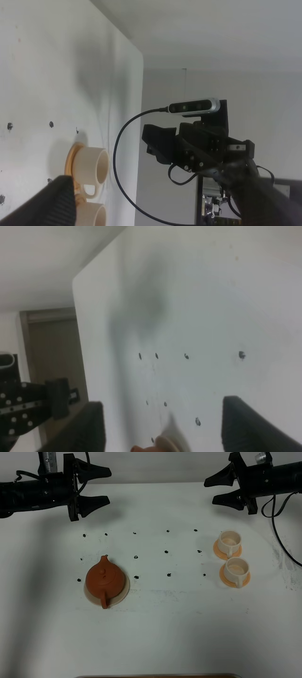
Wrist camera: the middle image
Lining the jaws up with the coaster at (x=166, y=444) requires a translation of 0.02 meters to the right and 0.24 meters down.
Along the tool axis, the coaster at (x=166, y=444) sits beyond the tool tip by 0.25 meters.
